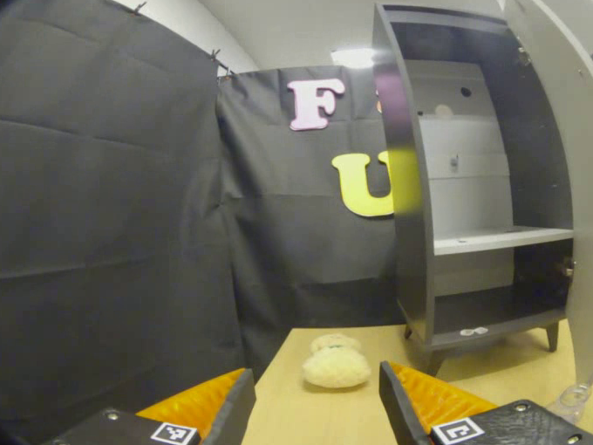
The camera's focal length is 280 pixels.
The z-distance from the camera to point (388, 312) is 106.5cm.
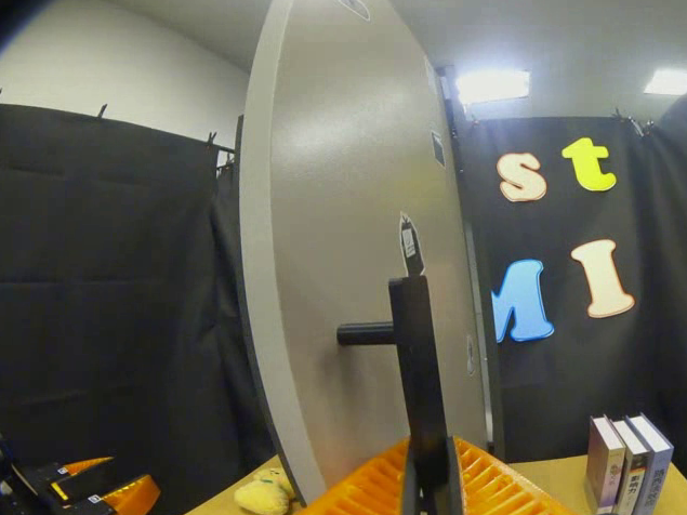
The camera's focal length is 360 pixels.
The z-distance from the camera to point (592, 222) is 97.8cm.
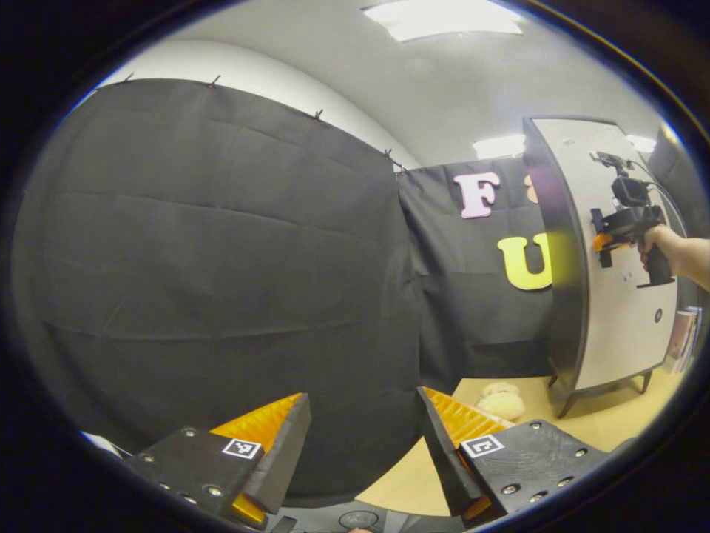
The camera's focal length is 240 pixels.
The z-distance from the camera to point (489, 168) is 134.5cm.
